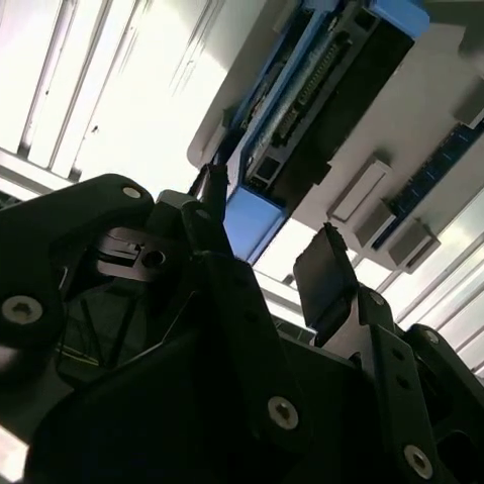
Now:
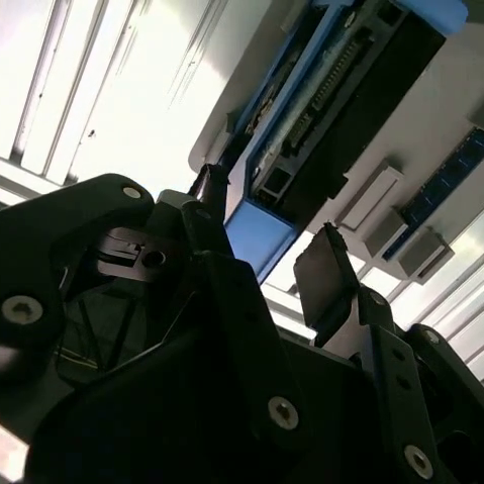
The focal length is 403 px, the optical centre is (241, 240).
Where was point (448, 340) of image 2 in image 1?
[441, 331]
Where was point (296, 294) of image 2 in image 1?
[291, 285]
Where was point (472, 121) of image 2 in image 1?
[456, 117]
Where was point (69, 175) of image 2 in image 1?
[73, 169]
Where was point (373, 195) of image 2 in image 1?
[363, 188]
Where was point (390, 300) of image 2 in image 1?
[383, 292]
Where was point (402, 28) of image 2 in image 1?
[377, 32]
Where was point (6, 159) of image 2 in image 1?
[14, 153]
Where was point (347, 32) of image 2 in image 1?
[330, 35]
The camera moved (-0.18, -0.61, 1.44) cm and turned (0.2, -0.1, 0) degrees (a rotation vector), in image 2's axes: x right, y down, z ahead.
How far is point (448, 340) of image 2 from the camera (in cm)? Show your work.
Same point in image 1: (441, 331)
Lens distortion: small
Corrected for the turn = (441, 331) rotated by (-0.2, 0.1, 0) degrees = (442, 333)
Shift in y = 333 − 340 = -7 px, too small to triangulate
Estimated depth ≈ 38.0 cm
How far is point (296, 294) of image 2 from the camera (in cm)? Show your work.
Same point in image 1: (291, 285)
Lens distortion: small
Corrected for the turn = (291, 285) rotated by (-0.2, 0.1, 0) degrees = (292, 286)
Shift in y = 286 − 294 = -8 px, too small to triangulate
Estimated depth ≈ 35.2 cm
